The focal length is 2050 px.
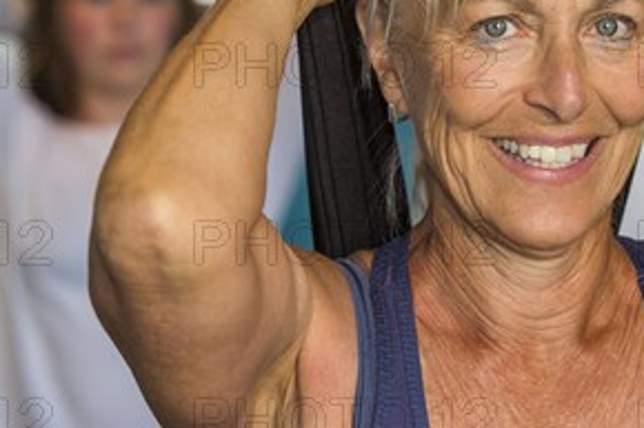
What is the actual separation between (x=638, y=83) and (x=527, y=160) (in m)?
0.11

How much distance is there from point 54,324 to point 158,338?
1.51m

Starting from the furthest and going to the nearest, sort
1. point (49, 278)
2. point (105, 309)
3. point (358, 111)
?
point (49, 278) > point (358, 111) > point (105, 309)

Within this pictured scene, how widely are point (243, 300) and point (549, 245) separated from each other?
0.91ft

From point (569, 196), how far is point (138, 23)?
1589 millimetres

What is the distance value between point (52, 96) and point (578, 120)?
163cm

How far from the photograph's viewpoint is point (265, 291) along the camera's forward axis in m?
1.49

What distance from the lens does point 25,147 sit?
9.86 feet

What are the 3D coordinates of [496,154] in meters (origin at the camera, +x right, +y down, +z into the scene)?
(0.13, -0.05, 1.58)

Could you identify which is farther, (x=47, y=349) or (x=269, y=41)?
(x=47, y=349)

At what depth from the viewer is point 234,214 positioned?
4.67 ft

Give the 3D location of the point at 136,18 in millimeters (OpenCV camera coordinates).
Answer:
(-278, -293, 3077)

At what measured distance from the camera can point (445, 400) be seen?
5.21 feet

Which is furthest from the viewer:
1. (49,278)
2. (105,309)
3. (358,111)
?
(49,278)

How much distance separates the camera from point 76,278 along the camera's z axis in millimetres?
2883

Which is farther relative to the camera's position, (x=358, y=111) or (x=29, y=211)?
(x=29, y=211)

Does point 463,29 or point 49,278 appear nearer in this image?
point 463,29

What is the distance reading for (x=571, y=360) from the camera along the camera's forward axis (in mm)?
1660

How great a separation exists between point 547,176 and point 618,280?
17cm

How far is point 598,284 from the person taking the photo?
5.51 feet

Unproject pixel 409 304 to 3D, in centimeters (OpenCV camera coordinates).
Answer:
(7, 7, 163)

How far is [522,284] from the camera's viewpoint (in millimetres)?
1665

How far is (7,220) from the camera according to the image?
9.69 feet
